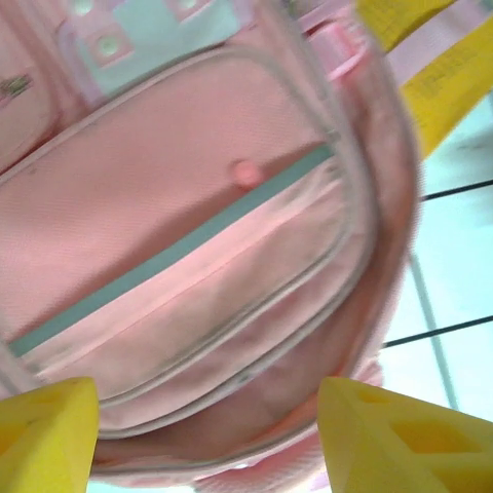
Suppose a robot labels objects in order along a horizontal pass, and the smooth grey strip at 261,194 gets a later label than the zip at 10,87. Did it start at the left or right?
Options: left | right
left
Reading the scene right to left like a line of text, which comes first, the zip at 10,87 or the smooth grey strip?
Options: the zip | the smooth grey strip
the smooth grey strip
